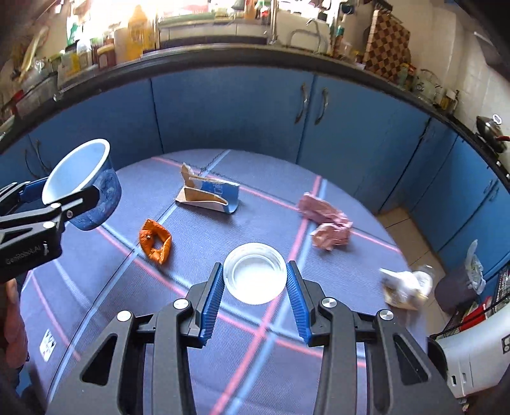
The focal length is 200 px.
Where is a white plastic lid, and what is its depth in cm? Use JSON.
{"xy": [255, 273], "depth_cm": 12.2}
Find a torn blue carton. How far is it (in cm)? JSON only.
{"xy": [209, 195], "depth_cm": 22.9}
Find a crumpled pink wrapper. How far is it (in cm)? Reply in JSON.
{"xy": [326, 224], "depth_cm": 21.5}
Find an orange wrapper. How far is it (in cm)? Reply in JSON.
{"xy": [155, 241], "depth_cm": 20.6}
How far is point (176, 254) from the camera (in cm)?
20.1
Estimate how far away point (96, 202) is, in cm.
12.0
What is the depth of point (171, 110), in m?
0.345
